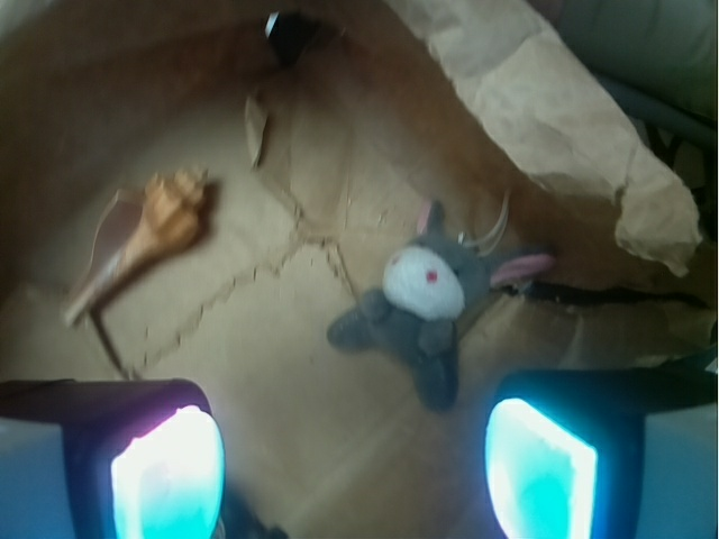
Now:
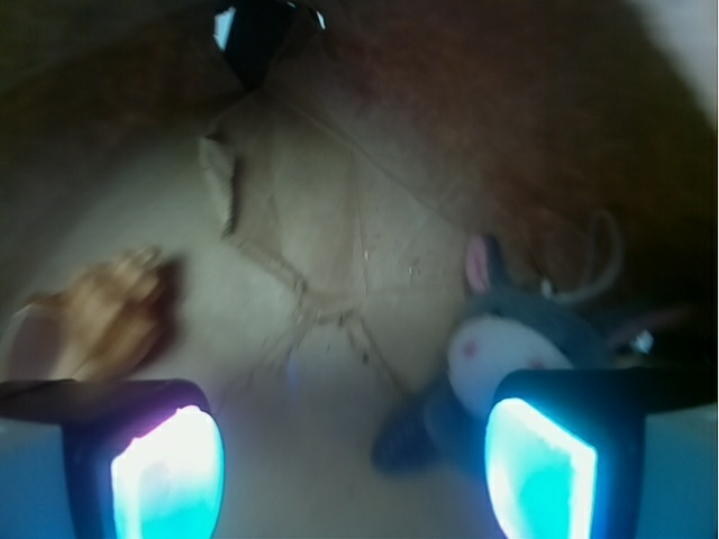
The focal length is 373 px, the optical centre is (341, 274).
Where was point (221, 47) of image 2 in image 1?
[268, 33]
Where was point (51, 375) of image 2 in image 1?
[125, 241]
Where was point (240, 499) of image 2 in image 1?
[235, 350]
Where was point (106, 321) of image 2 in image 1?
[169, 210]
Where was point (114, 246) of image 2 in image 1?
[174, 165]
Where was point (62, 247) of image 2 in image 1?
[138, 160]
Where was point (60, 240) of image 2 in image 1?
[137, 155]
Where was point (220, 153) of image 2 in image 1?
[258, 110]
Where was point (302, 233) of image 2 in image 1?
[307, 177]
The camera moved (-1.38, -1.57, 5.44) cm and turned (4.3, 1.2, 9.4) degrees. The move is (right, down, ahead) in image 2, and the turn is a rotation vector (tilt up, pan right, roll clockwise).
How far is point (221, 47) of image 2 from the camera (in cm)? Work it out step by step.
Match in image 1: (268, 33)
Lens distortion: too large to triangulate
Depth by eye ≈ 12.5 cm
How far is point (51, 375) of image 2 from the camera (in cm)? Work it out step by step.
Match in image 1: (125, 241)
Lens distortion: too large to triangulate
Depth by eye ≈ 9.8 cm
